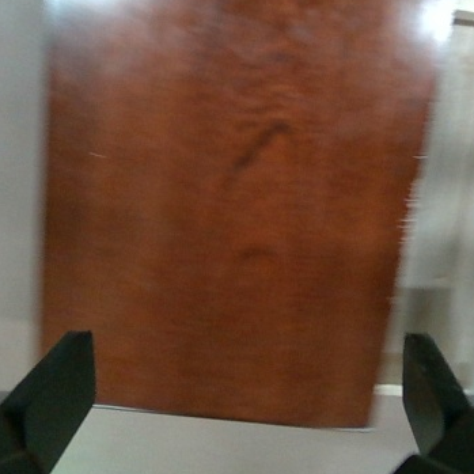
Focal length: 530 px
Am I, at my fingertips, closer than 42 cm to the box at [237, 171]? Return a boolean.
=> True
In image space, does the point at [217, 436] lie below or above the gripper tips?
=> Below
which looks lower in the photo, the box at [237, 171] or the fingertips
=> The fingertips
